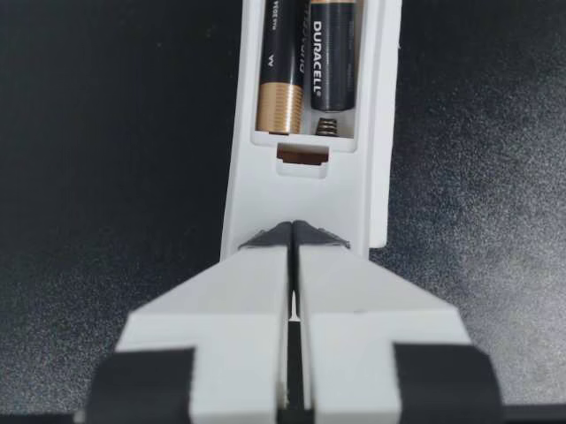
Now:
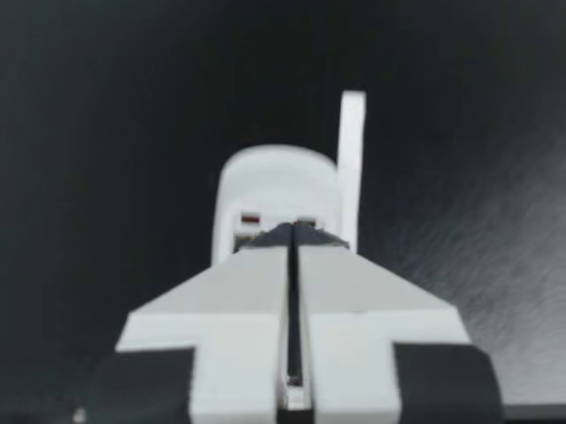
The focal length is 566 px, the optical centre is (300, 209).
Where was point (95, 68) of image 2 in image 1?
out of view
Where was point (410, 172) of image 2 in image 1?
out of view
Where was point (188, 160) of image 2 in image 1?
out of view
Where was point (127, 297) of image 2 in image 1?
[148, 54]
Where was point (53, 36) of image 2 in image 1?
out of view
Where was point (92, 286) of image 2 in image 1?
[108, 42]
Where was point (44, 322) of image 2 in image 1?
[59, 81]
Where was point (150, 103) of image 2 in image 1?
out of view
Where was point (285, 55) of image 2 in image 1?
out of view
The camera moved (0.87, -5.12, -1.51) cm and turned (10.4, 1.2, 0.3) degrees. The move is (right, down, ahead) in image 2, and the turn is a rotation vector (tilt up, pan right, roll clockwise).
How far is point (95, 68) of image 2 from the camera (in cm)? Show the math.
Match in image 1: out of view, so can't triangulate
Estimated depth: about 23.5 cm
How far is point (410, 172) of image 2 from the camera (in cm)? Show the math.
Match in image 1: out of view, so can't triangulate
Estimated depth: about 22.9 cm
